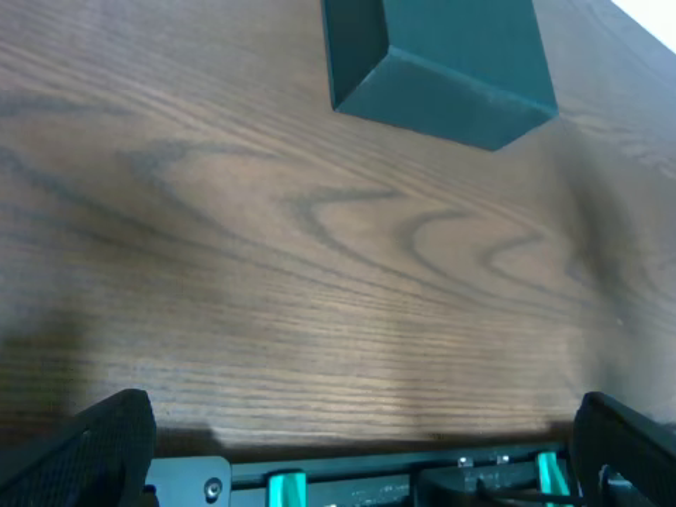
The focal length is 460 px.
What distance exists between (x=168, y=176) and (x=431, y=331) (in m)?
0.231

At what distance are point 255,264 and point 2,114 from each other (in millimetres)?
163

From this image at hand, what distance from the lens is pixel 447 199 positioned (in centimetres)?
42.7

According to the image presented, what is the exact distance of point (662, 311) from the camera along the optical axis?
588 millimetres

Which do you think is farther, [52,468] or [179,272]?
[179,272]

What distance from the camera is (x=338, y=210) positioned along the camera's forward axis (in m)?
0.359

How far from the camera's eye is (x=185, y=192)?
300mm

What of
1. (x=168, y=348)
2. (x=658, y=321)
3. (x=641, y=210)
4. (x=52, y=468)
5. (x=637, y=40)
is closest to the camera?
(x=52, y=468)

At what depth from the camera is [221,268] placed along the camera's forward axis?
299mm

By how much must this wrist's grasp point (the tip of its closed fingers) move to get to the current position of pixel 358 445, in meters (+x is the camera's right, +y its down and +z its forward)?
(0.011, 0.098, 0.218)

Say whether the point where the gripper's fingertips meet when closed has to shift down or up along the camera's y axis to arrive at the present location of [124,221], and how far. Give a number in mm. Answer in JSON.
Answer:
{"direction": "up", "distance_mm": 53}

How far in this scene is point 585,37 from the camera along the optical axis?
0.692m

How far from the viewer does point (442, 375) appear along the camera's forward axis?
0.369m

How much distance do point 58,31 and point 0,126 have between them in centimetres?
7.4

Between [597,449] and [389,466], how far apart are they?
0.251 m

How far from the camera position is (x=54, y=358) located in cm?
24.0

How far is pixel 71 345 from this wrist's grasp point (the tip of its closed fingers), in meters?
0.208

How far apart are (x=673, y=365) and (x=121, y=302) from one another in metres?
0.645

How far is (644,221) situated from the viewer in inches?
24.74

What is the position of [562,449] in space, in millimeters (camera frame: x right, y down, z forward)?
(198, 174, 392)

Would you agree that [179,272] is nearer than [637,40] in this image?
Yes

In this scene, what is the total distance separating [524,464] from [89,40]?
442 mm

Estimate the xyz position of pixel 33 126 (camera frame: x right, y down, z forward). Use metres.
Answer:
(-0.172, -0.072, 0.265)

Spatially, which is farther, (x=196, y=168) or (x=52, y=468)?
(x=196, y=168)

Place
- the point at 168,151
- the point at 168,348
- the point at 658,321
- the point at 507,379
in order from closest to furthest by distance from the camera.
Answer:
1. the point at 168,348
2. the point at 168,151
3. the point at 507,379
4. the point at 658,321

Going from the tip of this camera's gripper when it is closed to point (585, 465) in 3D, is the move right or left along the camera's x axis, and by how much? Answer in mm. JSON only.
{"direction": "right", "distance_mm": 45}

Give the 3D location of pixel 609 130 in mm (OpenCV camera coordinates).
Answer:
(398, -181, 648)
